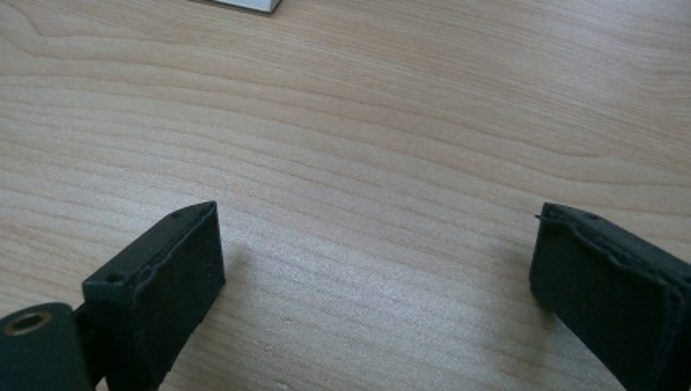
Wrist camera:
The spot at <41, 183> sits 11.6 cm from the camera.
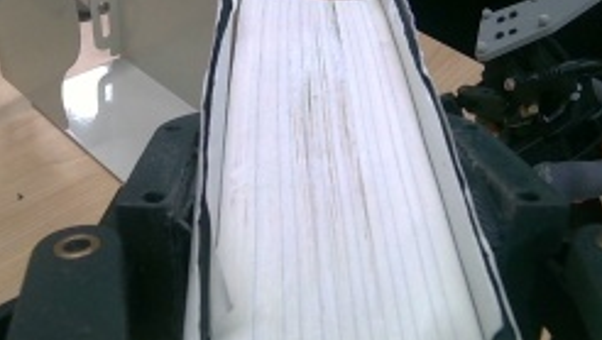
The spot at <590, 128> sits 30.4 cm from the camera.
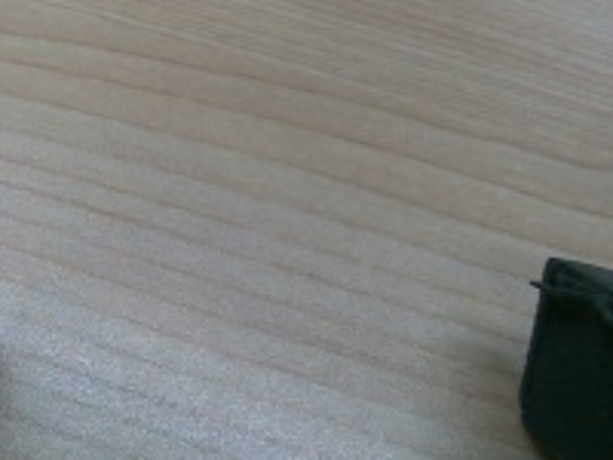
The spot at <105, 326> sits 10.4 cm from the camera.
